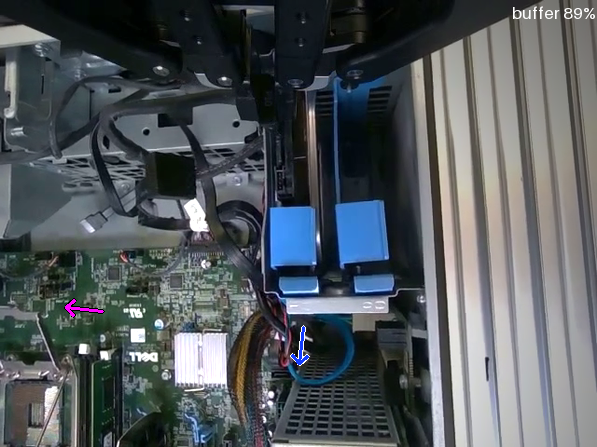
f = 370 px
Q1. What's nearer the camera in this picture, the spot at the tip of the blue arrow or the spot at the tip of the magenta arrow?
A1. spot at the tip of the blue arrow

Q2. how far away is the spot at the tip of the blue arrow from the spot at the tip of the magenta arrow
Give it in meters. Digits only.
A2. 0.225

